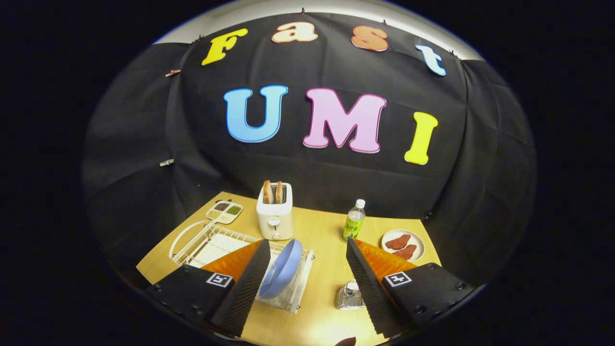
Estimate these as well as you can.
Operator: Which one is more distant from the lens: the white toaster near (274, 214) or the wooden table near (322, 230)?
Robot: The wooden table is farther.
Operator: Taking depth into account, what's the distance between the wooden table near (322, 230) and the green-labelled bottle near (354, 222)?
Robot: 169 mm
Operator: Which one's nearer, the green-labelled bottle near (354, 222) or pixel (412, 214)?
Robot: Should be the green-labelled bottle near (354, 222).
Operator: The white toaster near (274, 214) is how far from pixel (355, 105)?
Robot: My estimate is 577 mm.
Operator: Next, the distance between pixel (278, 214) and pixel (253, 127).
Robot: approx 469 mm
Operator: Between pixel (406, 122) and pixel (412, 214), how far is it?
Robot: roughly 625 mm
Operator: Checking: how far is pixel (355, 105) from my camera right now?
Robot: Looks like 577 mm.
Operator: What's the 3D distance pixel (333, 228) to pixel (374, 214)?
Robot: approx 334 mm
